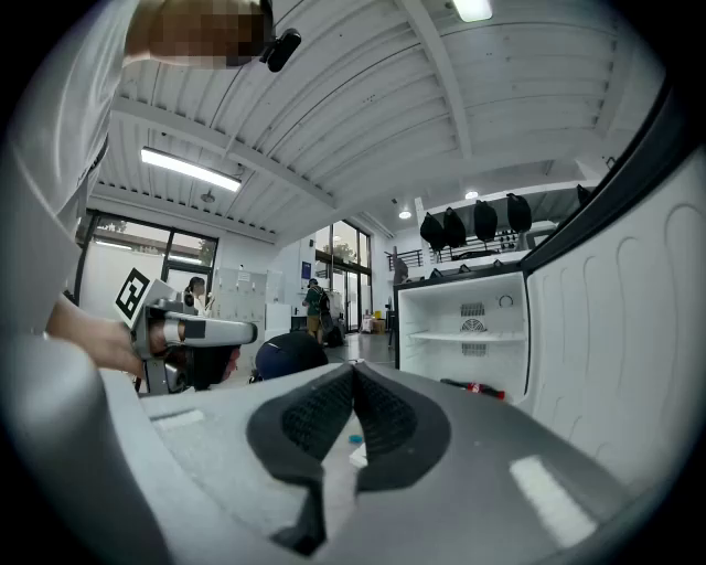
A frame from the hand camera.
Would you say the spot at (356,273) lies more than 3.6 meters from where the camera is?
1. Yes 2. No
1
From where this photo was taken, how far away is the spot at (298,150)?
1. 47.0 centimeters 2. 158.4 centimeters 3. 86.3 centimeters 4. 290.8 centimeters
2
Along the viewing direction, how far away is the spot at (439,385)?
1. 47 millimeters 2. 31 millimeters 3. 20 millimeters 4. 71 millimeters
4
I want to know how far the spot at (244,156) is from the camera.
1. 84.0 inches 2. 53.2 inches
2
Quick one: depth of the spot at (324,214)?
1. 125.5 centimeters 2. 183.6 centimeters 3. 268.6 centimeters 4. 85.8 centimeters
3
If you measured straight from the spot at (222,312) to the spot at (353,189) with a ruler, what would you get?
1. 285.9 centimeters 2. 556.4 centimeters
1
